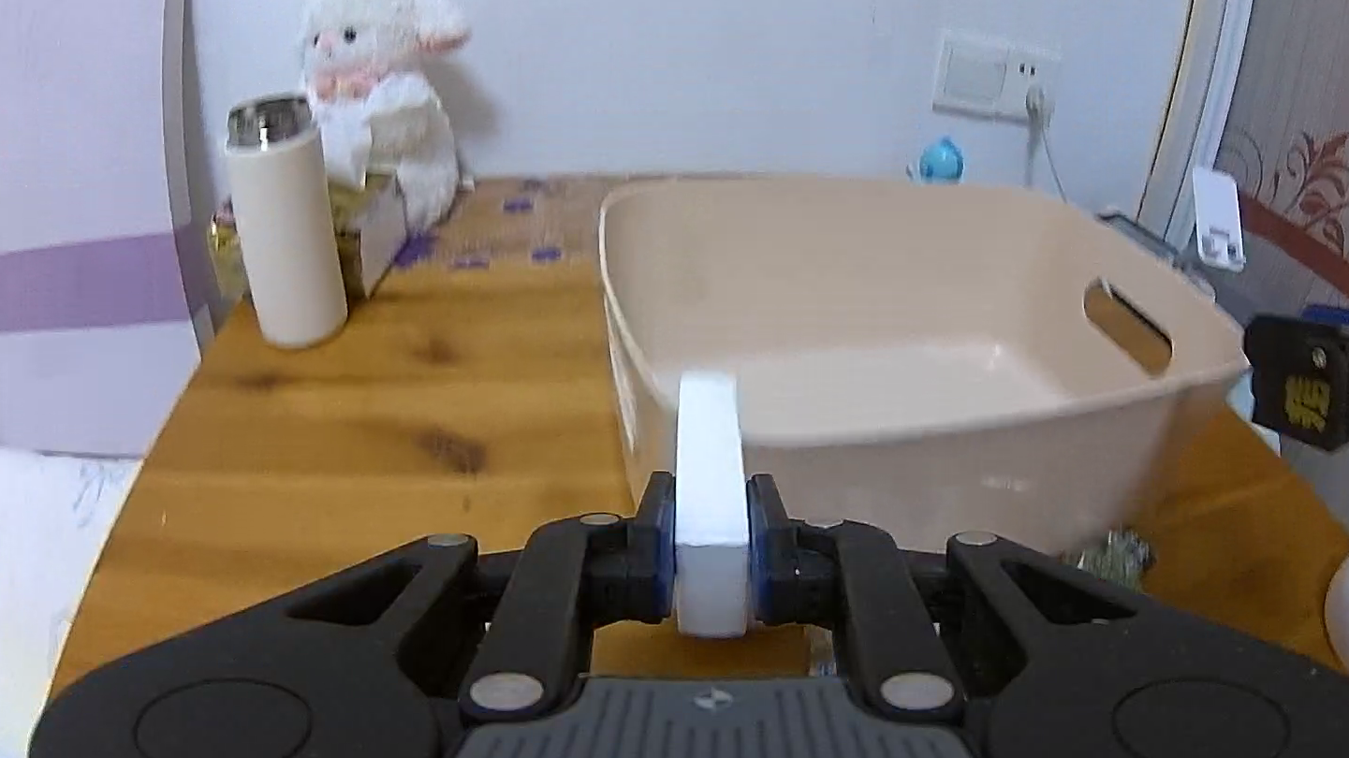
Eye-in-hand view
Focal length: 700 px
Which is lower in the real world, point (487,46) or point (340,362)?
Point (340,362)
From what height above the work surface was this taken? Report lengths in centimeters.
About 24.5 cm
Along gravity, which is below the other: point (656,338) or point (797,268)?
Point (656,338)
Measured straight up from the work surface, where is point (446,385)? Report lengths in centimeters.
About 0.0 cm
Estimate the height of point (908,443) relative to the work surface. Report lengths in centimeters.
About 10.9 cm
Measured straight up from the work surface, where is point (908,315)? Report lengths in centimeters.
About 3.1 cm
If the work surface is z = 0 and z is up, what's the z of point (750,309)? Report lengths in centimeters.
About 3.8 cm
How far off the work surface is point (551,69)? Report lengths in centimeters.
About 10.7 cm
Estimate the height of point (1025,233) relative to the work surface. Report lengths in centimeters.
About 9.2 cm
